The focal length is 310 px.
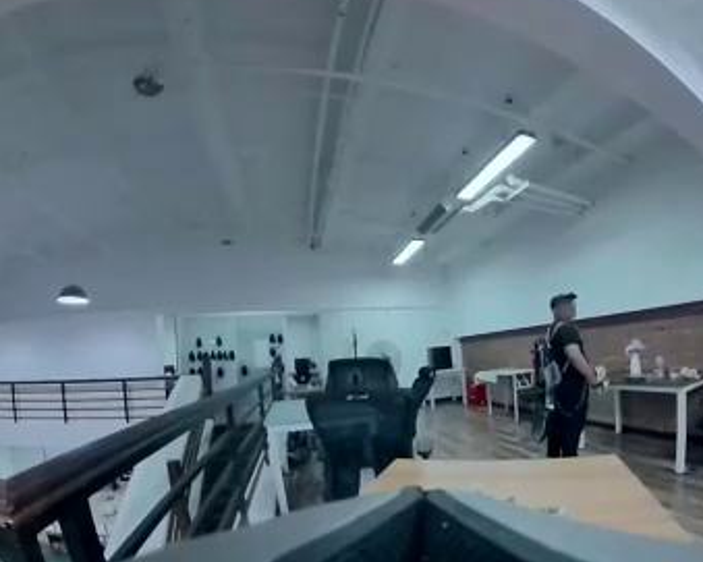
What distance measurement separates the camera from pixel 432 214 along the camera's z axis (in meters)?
3.814

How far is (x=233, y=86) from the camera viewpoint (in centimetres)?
273.9

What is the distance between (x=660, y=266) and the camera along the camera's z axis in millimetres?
2197

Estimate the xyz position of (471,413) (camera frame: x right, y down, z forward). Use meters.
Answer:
(1.950, 2.202, 4.610)

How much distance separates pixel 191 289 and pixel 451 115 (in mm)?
4500

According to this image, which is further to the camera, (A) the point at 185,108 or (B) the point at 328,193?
(B) the point at 328,193

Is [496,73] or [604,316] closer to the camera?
[496,73]

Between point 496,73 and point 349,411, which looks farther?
point 496,73

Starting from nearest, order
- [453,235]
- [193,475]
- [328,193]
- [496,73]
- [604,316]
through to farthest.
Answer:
1. [193,475]
2. [496,73]
3. [604,316]
4. [328,193]
5. [453,235]

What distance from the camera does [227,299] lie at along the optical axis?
5.159 metres

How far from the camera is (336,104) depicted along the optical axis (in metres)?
2.908

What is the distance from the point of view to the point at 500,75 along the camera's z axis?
7.657 ft

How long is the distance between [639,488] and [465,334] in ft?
17.440

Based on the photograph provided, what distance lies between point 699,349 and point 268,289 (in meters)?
5.805

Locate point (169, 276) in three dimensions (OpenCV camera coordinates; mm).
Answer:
(-2985, -133, 5049)

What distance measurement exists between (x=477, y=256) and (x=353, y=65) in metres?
3.877

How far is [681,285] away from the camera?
196.9 cm

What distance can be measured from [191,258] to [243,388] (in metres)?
3.832

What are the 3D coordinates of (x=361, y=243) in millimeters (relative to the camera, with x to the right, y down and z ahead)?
(176, -674, 5723)

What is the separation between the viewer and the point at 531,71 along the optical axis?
2.199 m

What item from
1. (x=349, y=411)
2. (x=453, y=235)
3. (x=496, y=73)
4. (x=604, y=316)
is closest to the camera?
(x=349, y=411)

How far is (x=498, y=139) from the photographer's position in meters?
3.118

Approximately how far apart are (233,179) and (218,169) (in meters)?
0.258
